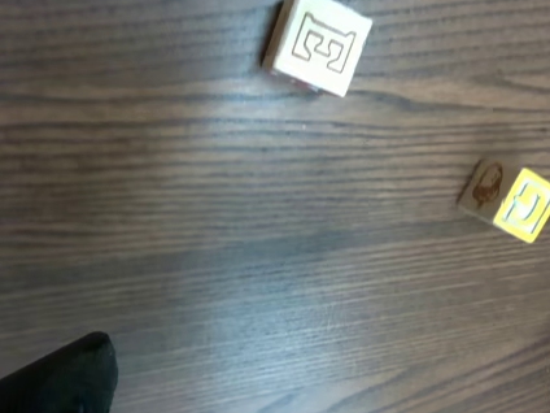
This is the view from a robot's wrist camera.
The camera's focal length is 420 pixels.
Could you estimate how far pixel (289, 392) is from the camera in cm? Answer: Roughly 23.1 cm.
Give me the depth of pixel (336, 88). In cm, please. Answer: Depth: 15.8 cm.
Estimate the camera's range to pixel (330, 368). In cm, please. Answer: Looks like 23.1 cm.
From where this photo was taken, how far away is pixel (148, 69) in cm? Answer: It's 17.4 cm away.
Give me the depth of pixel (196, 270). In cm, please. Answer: 20.2 cm.
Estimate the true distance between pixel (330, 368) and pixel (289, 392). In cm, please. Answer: Looks like 2.6 cm.
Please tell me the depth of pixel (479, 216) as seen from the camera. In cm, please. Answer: About 19.7 cm.
